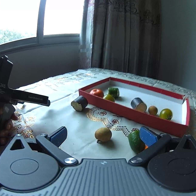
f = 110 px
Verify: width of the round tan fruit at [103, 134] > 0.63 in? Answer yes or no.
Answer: yes
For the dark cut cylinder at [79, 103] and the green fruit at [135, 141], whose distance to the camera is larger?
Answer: the dark cut cylinder
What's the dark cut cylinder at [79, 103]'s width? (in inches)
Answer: 1.6 in
